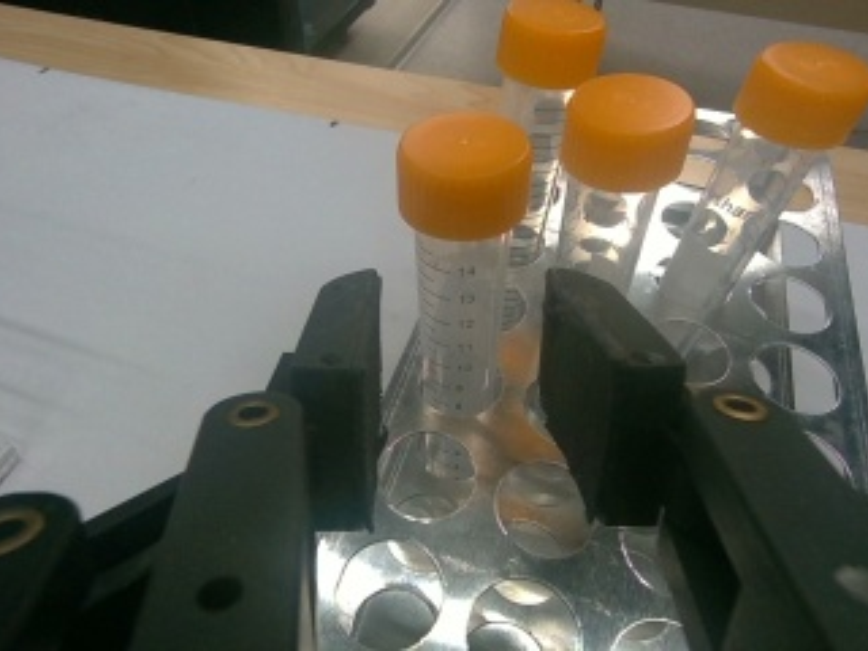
How wide is the orange cap at (809, 85) from the gripper's point of view? Answer: Maybe 2.0 cm.
depth of the orange-capped tube at (462, 153) Answer: 8.7 cm, roughly.
